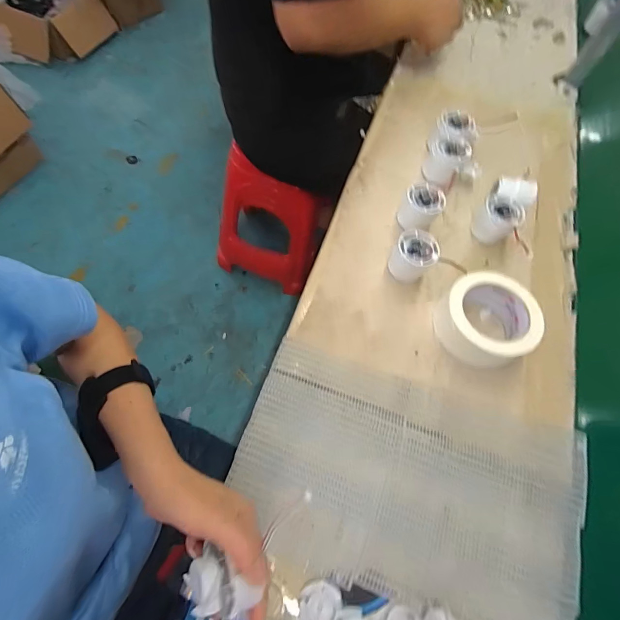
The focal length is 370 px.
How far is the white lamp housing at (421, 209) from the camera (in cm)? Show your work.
Edge pixels: (399, 207), (445, 206)
Actual size ≈ 6.6 cm
Apparent size = √((445 - 399)² + (207 - 206)²) = 46 px
Depth = focal length · actual size / apparent size = 370 · 6.6 / 46 = 53.1 cm
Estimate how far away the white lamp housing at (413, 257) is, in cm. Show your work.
Edge pixels: (413, 230), (413, 283)
Actual size ≈ 7.1 cm
Apparent size = 283 - 230 = 53 px
Depth = focal length · actual size / apparent size = 370 · 7.1 / 53 = 49.6 cm
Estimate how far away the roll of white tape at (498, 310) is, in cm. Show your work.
Edge pixels: (432, 320), (544, 320)
Actual size ≈ 13.8 cm
Apparent size = 544 - 432 = 112 px
Depth = focal length · actual size / apparent size = 370 · 13.8 / 112 = 45.6 cm
